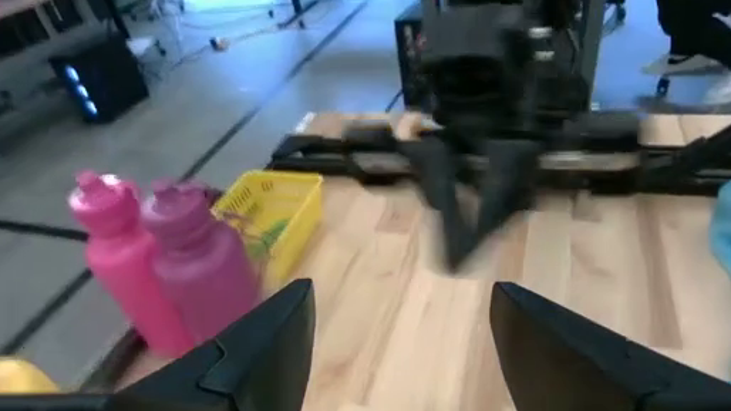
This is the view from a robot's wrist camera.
* **viewer distance to point <22, 128> (m):** 3.59
* **3D dist point <245, 128> to point <14, 94> (m):** 1.95
* **distance camera to point <14, 94> (m):** 3.41
* **point <504, 265> z-depth (m):** 0.48
